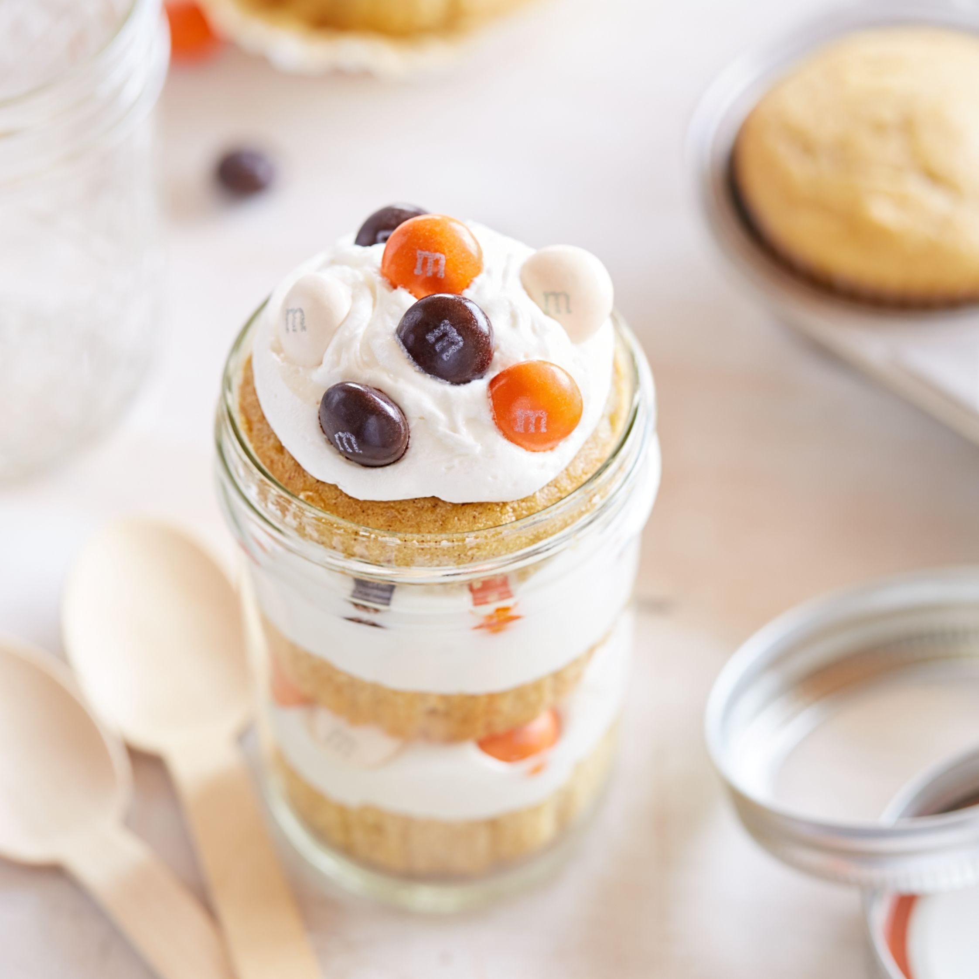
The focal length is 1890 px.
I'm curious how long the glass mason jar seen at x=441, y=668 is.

My estimate is 10.3 cm.

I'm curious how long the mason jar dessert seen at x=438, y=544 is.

My estimate is 10.7 cm.

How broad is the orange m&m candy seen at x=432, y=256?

Close to 1.5 cm.

